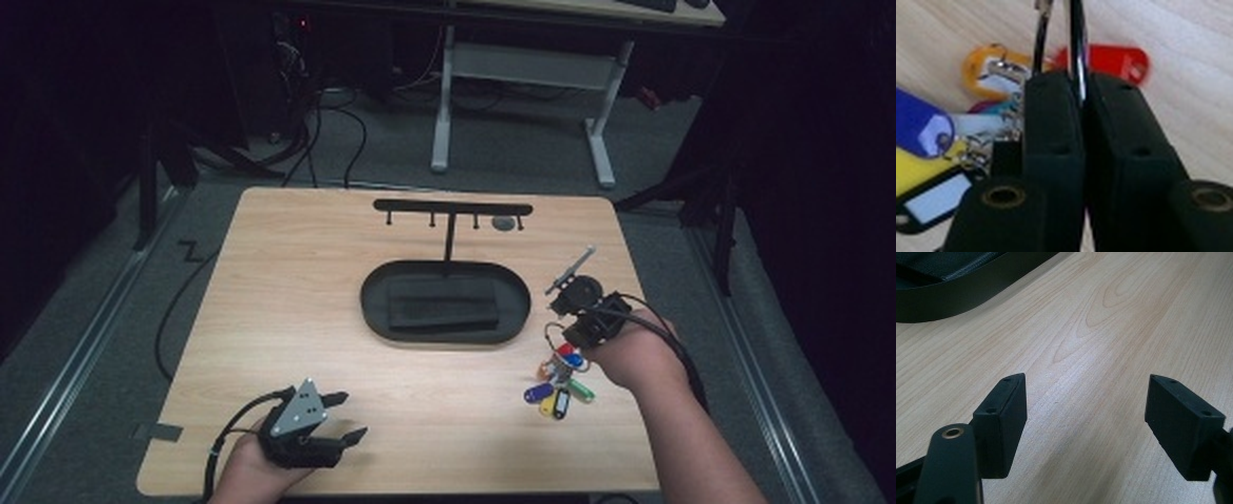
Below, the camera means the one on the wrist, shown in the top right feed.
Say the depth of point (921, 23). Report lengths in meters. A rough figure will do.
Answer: 0.22
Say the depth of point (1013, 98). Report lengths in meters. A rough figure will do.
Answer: 0.23
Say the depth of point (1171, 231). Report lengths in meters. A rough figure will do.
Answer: 0.07
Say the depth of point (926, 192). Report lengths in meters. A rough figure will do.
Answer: 0.22
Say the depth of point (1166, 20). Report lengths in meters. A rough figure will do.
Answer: 0.25
